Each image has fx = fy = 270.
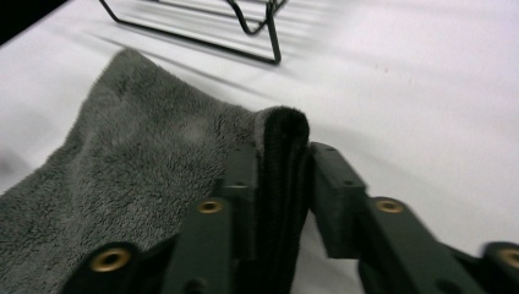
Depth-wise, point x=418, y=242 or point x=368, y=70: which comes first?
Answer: Point x=418, y=242.
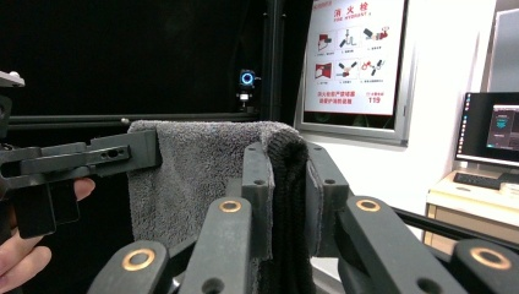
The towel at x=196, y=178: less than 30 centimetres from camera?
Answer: Yep.
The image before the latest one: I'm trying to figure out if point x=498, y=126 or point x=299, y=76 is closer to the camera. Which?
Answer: Point x=498, y=126.
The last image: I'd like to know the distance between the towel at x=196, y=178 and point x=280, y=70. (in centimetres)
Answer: Roughly 125.9 centimetres.
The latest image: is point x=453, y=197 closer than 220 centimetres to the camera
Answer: Yep.
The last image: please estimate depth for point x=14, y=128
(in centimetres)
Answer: Roughly 77.4 centimetres.
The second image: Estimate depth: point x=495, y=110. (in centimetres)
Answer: Roughly 124.4 centimetres.
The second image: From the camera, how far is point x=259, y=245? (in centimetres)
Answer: Roughly 7.8 centimetres.
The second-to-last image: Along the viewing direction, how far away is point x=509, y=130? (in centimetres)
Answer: Roughly 12.0 centimetres.
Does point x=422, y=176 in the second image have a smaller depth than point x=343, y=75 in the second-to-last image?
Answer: Nope.
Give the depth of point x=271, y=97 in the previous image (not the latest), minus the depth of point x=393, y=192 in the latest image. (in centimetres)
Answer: -105.7 centimetres.
